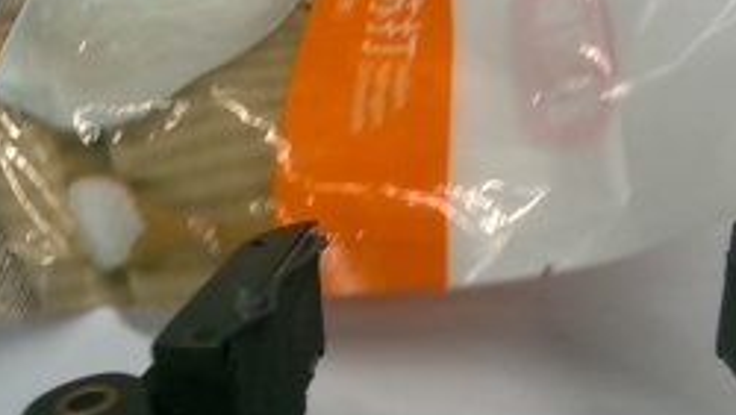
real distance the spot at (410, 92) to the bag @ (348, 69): 0.017 metres.
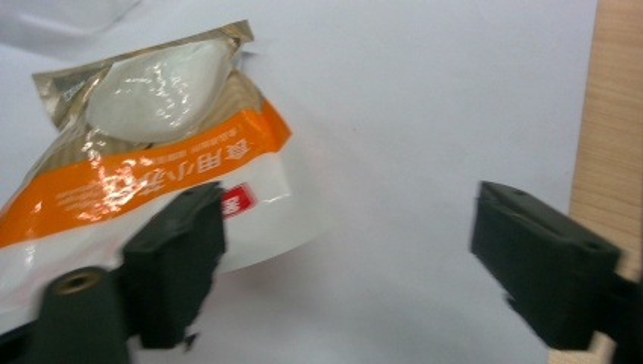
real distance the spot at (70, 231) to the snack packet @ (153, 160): 0.046 metres.
